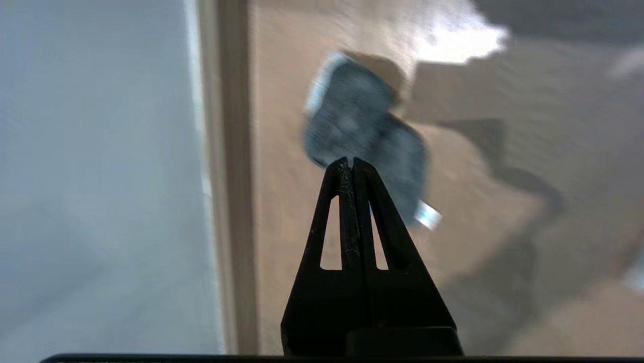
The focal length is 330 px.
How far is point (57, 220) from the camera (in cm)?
23.0
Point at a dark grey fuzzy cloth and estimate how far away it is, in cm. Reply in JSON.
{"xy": [352, 129], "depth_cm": 26.3}
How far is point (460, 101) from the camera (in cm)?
29.3
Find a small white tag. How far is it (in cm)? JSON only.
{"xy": [428, 216], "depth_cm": 35.2}
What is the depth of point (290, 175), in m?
0.403
